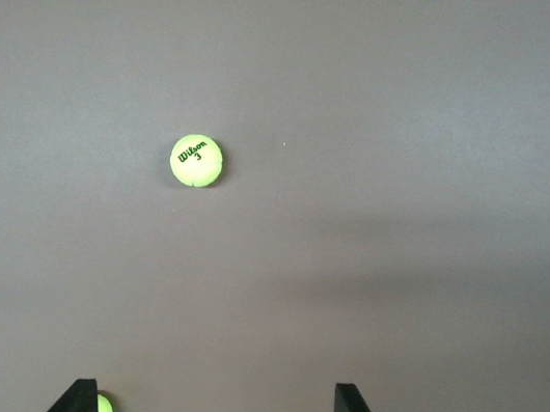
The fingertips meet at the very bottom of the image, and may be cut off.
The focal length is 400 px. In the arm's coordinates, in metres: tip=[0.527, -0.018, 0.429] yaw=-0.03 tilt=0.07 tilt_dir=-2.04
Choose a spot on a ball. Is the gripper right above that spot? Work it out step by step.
Ball: at (196, 160)
Spot straight below the gripper: (243, 252)
Gap right in the image ≈ -0.055 m
Gap up in the image ≈ 0.128 m
Image right, in the arm's axes = (cos(yaw), sin(yaw)) = (cos(-0.03), sin(-0.03)) = (1.000, -0.030)
Image up, in the arm's axes = (-sin(yaw), cos(yaw)) = (0.030, 1.000)
Move = gap right × image right + gap up × image up = -0.055 × (1.000, -0.030) + 0.128 × (0.030, 1.000) = (-0.051, 0.130) m
Goal = tip + move = (0.527, -0.018) + (-0.051, 0.130) = (0.476, 0.112) m
Length of the move = √((-0.051)² + 0.130²) = 0.140 m
Lined up (within 0.02 m)? 0.140 ≥ 0.02, so no
